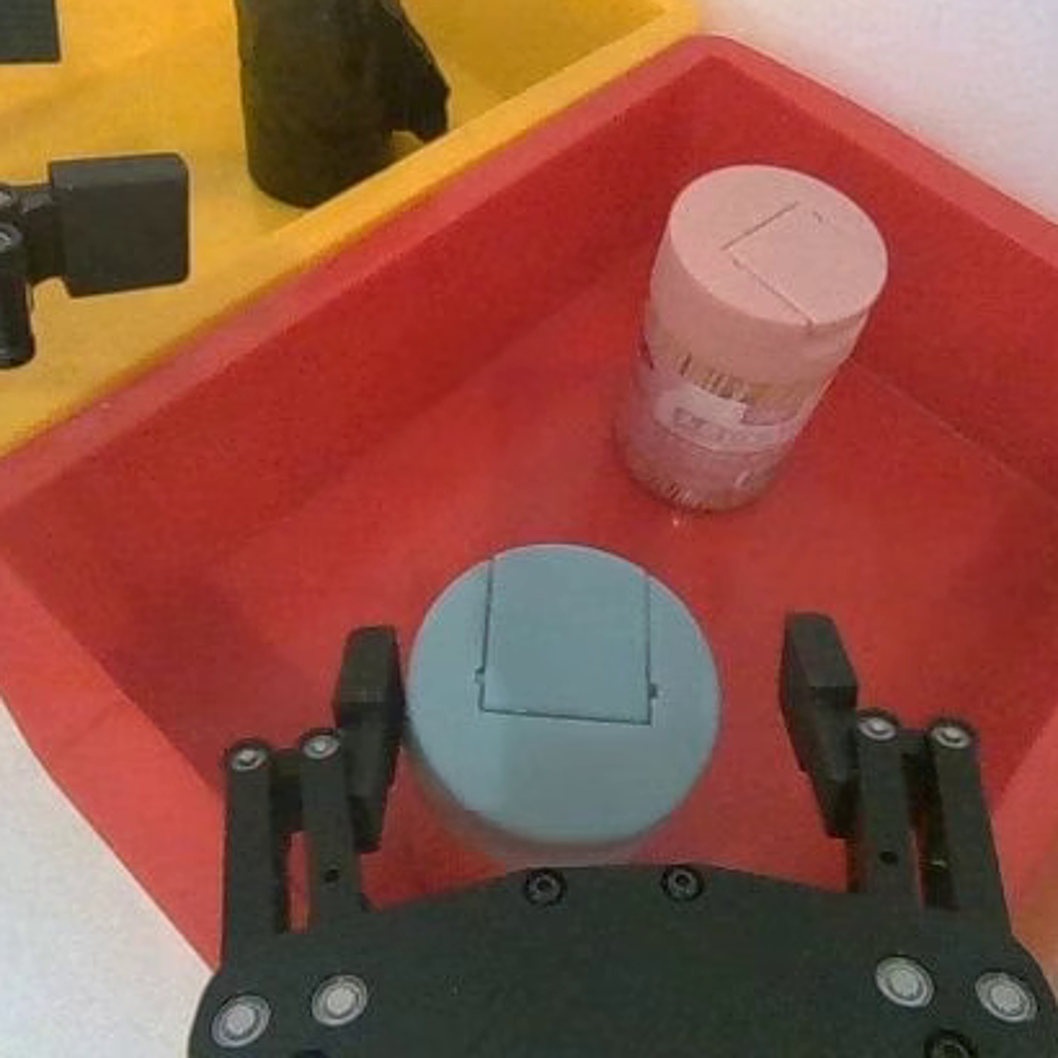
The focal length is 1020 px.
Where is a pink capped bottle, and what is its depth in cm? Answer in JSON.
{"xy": [747, 334], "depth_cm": 21.5}
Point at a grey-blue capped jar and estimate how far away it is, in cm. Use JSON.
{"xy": [561, 698], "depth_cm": 15.6}
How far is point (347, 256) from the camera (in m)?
0.223
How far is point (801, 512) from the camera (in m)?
0.280
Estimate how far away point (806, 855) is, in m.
0.229
